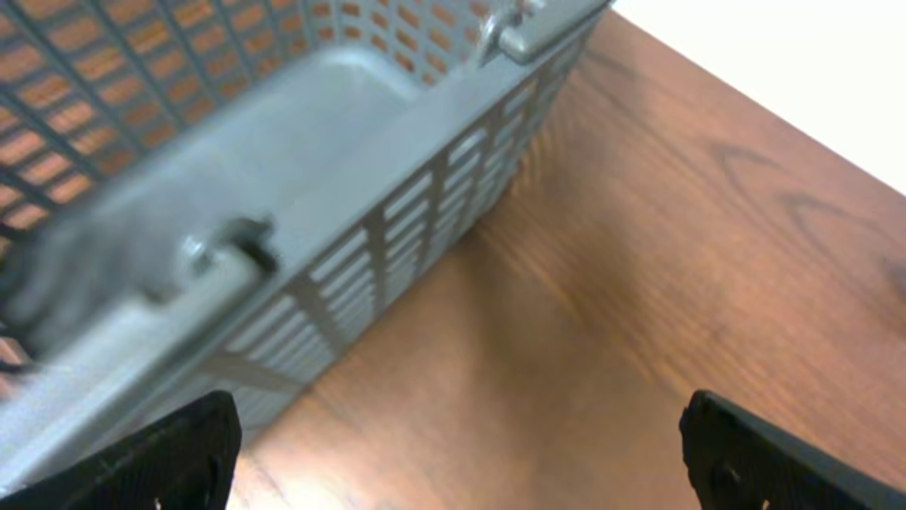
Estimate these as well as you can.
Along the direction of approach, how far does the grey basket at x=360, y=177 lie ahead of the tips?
3.8cm.
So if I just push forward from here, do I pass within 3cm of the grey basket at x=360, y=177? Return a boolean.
False
